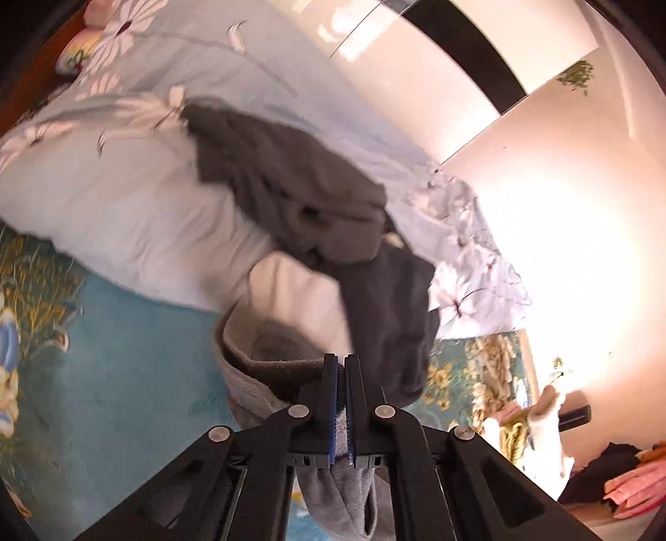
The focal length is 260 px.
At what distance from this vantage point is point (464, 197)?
1.097m

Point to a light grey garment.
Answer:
(346,491)

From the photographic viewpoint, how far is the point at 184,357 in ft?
0.798

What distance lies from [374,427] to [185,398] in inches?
9.52

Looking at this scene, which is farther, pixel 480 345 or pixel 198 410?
pixel 480 345

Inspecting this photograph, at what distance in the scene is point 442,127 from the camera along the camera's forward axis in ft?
4.073

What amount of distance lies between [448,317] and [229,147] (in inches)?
20.64

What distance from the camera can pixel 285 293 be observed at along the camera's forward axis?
0.734ft

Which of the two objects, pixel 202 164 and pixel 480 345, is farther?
pixel 480 345

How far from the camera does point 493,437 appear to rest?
0.449 metres

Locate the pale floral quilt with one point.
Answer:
[104, 187]

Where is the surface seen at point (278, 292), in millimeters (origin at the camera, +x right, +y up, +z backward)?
(-49, -4, -223)

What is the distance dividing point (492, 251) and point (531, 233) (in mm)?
928

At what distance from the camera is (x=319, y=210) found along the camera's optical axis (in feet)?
0.748

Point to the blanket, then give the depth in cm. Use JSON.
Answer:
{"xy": [125, 375], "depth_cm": 19.1}

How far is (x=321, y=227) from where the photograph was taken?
0.235 meters

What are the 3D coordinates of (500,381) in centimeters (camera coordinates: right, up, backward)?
(53.0, -29.8, -64.9)

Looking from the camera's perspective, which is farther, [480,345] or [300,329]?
[480,345]

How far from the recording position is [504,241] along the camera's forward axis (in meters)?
1.596

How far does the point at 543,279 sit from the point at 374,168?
1.502m
